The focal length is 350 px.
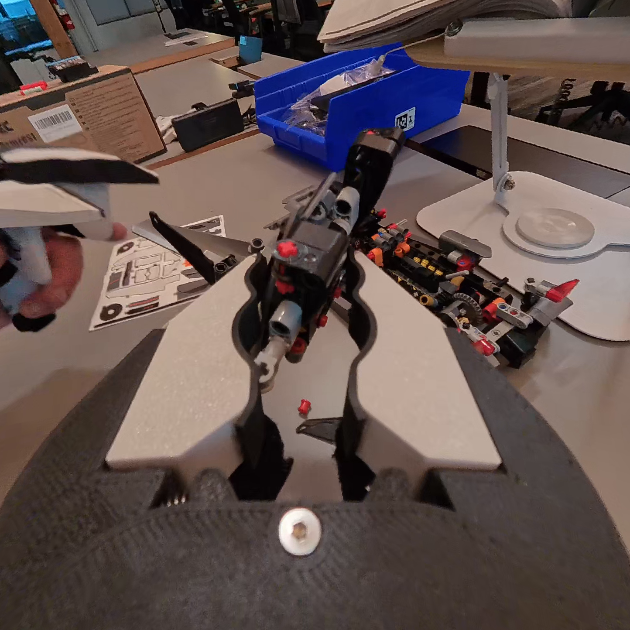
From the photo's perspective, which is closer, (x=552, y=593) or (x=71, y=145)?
(x=552, y=593)

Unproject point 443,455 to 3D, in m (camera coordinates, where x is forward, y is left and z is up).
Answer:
(0.066, -0.023, -0.025)

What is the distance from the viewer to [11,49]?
4.372 meters

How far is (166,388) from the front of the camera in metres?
0.076

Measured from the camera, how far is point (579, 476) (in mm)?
64

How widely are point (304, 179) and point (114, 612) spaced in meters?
0.518

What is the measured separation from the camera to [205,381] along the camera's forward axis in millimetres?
78

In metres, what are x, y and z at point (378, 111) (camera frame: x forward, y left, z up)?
(0.472, -0.087, 0.285)

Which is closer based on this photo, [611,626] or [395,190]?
[611,626]

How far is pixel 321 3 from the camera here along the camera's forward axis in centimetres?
311.3

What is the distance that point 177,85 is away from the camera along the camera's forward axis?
3.648 ft

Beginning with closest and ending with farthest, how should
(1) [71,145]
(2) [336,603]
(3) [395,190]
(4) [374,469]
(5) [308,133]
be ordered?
(2) [336,603], (4) [374,469], (3) [395,190], (5) [308,133], (1) [71,145]

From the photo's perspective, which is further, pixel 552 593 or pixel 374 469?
pixel 374 469

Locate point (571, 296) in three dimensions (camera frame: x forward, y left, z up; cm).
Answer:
(28.7, -20.5, 1.6)

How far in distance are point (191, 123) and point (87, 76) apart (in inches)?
6.75

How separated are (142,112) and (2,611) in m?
0.727

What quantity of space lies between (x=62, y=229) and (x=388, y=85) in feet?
1.408

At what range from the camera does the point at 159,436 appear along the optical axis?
0.067 metres

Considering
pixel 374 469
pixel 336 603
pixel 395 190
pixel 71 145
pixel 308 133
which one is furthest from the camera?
pixel 71 145

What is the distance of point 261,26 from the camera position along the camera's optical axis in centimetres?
377.5

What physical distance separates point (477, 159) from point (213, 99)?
75.1 centimetres

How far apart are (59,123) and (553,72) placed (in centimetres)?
65.7

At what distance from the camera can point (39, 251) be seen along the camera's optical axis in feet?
0.605
